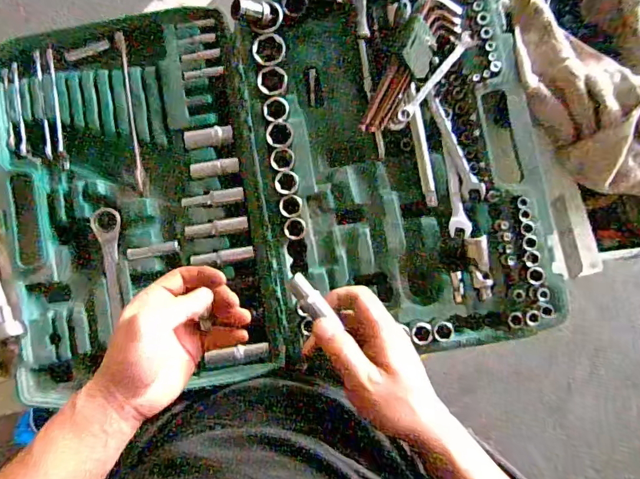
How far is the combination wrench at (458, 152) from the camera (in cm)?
50.3
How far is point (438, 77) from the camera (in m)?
0.497
